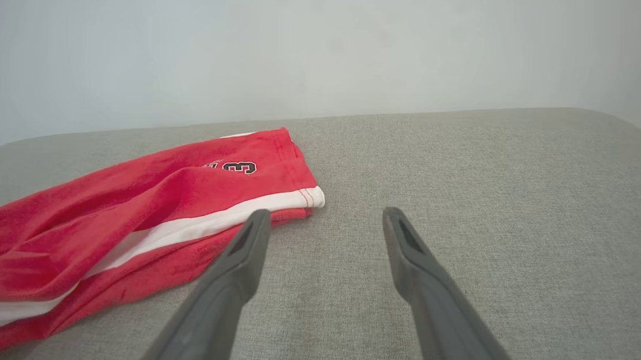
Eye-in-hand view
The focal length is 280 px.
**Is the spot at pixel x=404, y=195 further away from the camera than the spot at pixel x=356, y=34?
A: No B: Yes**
A

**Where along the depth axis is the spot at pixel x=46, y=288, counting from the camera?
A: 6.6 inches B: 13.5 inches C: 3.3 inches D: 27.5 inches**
A

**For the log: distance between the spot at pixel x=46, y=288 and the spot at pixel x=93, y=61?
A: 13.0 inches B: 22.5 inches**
B

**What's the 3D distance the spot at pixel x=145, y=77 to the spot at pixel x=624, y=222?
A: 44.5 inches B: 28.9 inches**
B

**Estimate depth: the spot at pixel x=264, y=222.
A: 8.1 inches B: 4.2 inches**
B

